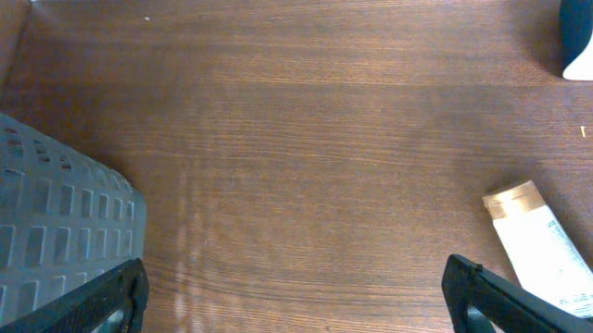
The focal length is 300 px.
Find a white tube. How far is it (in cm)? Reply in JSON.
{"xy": [554, 274], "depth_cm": 28.7}
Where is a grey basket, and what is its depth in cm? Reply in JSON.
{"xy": [72, 207], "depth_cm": 24.4}
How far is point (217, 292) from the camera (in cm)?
35.0
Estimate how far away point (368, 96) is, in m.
0.39
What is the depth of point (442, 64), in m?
0.39
